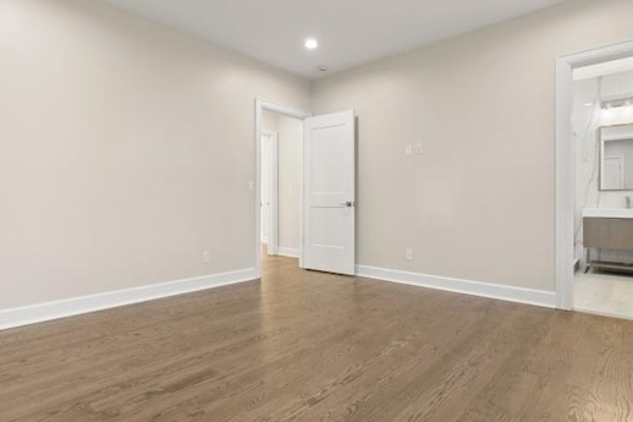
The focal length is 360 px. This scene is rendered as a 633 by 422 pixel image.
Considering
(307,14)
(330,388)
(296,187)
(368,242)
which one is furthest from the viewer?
(296,187)

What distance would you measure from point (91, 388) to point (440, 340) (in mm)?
2115

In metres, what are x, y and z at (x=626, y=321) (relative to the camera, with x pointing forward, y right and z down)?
(2.93, 2.48, 0.88)

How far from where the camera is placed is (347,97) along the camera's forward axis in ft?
16.0

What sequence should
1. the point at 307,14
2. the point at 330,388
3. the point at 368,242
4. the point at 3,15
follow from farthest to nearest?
the point at 368,242, the point at 307,14, the point at 3,15, the point at 330,388

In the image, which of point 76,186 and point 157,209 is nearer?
point 76,186

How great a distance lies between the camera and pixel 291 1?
10.4 feet

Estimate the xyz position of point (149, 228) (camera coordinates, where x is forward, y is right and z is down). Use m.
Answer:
(3.53, -1.66, 0.17)

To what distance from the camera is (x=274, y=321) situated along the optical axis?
2885 mm

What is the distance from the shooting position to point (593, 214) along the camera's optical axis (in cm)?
496

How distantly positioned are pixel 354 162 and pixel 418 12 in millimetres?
1887

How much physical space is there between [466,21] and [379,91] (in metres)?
1.25

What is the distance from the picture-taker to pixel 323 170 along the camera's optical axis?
5020 millimetres

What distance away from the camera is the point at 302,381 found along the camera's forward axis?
1.91 meters

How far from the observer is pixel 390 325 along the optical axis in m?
2.78

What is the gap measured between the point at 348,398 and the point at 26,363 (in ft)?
6.25

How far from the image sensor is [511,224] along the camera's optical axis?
3.57 meters

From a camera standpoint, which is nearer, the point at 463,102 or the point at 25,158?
the point at 25,158

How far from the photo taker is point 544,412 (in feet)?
5.38

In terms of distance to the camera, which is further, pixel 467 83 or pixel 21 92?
pixel 467 83

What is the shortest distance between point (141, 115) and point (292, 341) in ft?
8.48

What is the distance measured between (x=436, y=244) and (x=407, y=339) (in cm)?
181

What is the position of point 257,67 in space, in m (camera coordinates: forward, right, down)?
(4.51, -0.76, -1.83)
